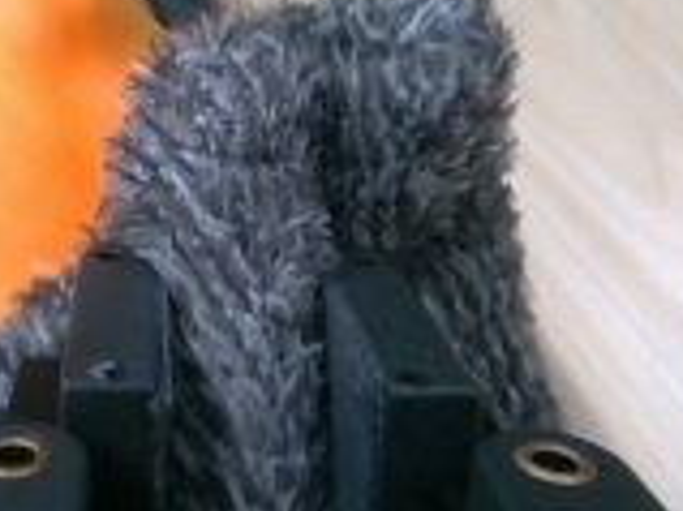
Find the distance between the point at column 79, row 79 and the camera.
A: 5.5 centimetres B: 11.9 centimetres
B
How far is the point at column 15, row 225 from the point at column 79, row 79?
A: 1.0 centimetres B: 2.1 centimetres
B
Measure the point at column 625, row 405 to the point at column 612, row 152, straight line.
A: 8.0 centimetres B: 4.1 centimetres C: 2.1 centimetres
A
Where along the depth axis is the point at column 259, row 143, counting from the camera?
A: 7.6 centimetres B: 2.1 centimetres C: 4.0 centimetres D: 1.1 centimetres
A
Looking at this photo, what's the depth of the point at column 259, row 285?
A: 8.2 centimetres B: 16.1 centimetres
A
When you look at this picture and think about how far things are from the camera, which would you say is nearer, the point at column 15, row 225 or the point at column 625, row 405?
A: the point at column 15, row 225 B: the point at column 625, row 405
A
